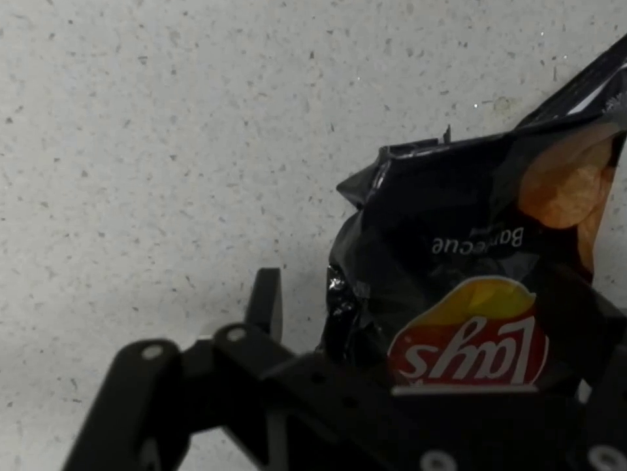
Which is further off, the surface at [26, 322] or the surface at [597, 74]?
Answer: the surface at [26, 322]
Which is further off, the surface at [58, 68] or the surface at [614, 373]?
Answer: the surface at [58, 68]
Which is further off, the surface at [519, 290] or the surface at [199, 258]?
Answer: the surface at [199, 258]
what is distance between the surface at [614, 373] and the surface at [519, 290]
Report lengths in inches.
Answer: 3 inches
